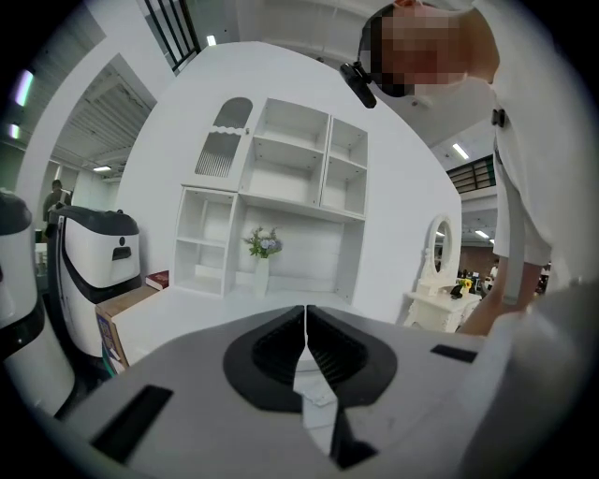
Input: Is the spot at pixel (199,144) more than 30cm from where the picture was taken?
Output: Yes
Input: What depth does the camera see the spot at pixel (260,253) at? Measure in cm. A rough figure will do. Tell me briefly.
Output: Maybe 70cm.
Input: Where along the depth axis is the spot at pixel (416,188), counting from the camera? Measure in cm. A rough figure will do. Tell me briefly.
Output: About 114cm from the camera.
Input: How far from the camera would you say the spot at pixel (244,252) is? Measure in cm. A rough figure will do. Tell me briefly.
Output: Close to 86cm.
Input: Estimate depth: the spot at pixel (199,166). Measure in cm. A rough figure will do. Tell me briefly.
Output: Approximately 56cm.
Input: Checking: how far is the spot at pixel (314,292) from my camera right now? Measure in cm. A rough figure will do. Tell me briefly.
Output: 93cm or so.
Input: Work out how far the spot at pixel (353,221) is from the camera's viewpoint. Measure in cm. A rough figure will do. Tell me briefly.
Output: I'd say 85cm.
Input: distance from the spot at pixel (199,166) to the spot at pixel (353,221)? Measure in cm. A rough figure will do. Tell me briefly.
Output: 91cm
